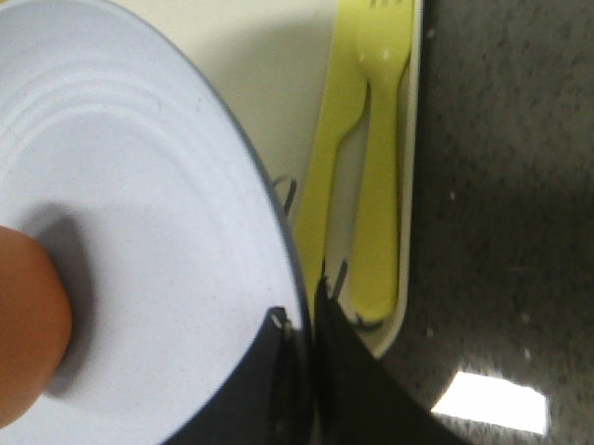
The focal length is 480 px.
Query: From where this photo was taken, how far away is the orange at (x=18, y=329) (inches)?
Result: I'd say 5.7 inches.
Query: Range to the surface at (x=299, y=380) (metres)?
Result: It's about 0.091 metres away.
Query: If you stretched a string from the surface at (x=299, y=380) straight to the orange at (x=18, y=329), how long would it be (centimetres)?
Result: That's roughly 9.9 centimetres.
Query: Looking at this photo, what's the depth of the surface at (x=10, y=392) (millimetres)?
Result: Roughly 142 millimetres.
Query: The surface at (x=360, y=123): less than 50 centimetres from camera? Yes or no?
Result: Yes.
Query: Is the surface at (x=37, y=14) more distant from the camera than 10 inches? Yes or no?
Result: No.
